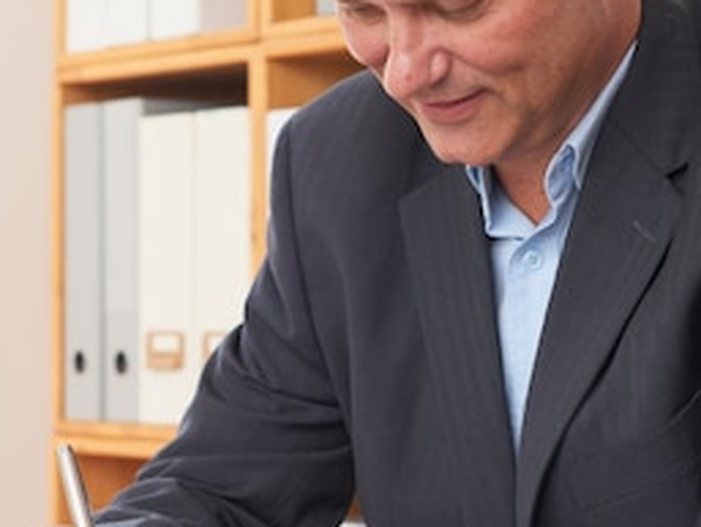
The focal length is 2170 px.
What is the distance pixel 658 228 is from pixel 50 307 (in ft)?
6.84

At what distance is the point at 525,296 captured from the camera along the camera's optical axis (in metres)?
1.58

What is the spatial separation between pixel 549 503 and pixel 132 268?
1.58 m

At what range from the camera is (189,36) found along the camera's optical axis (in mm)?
2884

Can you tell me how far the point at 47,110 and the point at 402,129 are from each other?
1863 millimetres

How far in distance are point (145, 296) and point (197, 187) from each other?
182mm

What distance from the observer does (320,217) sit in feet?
5.48

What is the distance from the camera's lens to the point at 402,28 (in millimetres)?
1437

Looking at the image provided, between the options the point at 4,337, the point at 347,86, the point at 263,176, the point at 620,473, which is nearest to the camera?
the point at 620,473

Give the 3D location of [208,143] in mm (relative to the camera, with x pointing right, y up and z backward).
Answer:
(-187, 158, -2857)

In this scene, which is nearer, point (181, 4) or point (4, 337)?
point (181, 4)

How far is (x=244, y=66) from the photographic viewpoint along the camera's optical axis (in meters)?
2.99

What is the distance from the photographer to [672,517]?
145cm

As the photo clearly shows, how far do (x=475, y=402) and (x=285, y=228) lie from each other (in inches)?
10.5

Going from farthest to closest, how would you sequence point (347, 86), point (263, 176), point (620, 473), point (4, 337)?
1. point (4, 337)
2. point (263, 176)
3. point (347, 86)
4. point (620, 473)

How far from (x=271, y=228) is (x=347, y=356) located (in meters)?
0.14

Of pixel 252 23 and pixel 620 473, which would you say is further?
pixel 252 23

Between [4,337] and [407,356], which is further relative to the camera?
[4,337]

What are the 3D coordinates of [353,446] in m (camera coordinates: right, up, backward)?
(0.00, -0.14, -1.66)

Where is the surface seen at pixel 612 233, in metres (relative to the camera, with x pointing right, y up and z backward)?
(0.17, 0.02, -1.45)

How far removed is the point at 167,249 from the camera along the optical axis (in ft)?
9.56

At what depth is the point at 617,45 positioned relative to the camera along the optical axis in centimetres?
156

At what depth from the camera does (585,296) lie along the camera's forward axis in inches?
56.9
